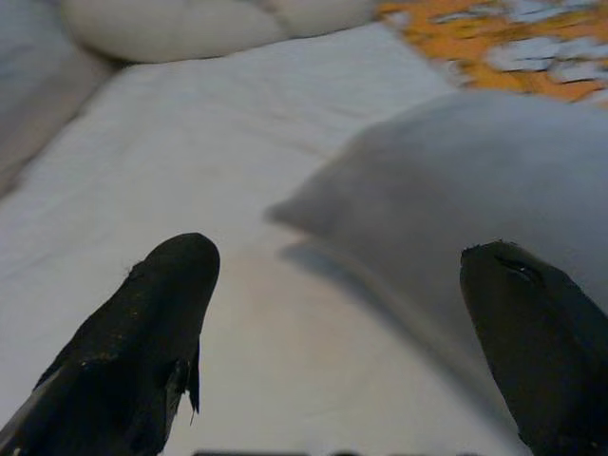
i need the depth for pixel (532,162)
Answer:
207 mm.
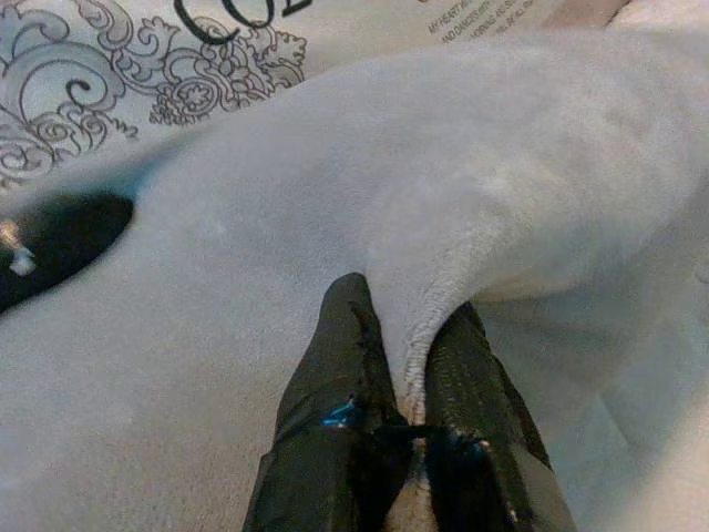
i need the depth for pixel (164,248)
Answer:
141 mm.
